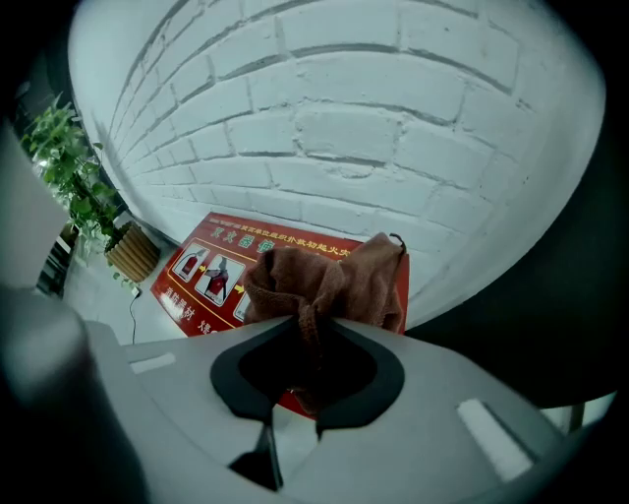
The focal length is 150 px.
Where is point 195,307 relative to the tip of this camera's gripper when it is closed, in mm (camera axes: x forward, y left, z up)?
(37, 136, -18)

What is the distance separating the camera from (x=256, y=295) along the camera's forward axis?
0.351ft

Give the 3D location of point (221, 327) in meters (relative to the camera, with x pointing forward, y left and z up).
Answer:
(0.130, 0.097, -0.082)

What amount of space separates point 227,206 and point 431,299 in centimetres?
53.0

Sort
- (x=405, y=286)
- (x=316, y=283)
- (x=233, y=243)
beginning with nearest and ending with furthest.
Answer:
(x=316, y=283) < (x=405, y=286) < (x=233, y=243)

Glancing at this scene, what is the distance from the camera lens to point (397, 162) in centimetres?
13.8

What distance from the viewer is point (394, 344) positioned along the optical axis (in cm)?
6.6

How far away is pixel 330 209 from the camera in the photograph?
223mm

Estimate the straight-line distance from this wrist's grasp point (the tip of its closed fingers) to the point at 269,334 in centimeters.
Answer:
3.4

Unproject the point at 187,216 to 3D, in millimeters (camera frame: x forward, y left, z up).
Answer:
(458, 483, 123)

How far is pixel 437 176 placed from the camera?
0.128 metres

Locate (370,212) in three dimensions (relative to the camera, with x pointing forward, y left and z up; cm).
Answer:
(20.1, -7.9, 5.2)

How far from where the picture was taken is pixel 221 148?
200 millimetres

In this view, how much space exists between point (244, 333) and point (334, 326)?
5.6cm

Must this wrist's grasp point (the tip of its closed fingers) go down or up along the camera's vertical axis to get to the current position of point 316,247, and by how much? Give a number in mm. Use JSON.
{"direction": "up", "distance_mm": 54}

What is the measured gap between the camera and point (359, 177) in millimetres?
170

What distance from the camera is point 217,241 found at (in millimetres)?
202

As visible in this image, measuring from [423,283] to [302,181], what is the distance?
30.3 cm

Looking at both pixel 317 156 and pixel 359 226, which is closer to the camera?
pixel 317 156

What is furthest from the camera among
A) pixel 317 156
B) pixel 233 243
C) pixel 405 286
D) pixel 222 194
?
pixel 222 194

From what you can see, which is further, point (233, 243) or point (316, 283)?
point (233, 243)

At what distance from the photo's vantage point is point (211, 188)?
290 millimetres

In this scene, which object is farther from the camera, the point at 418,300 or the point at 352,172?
the point at 418,300

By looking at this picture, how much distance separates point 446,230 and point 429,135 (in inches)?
5.16

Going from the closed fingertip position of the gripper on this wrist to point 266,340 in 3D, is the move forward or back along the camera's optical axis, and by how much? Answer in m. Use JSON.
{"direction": "back", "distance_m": 0.034}

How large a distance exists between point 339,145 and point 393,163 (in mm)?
64

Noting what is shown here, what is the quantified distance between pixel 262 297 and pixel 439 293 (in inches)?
13.91
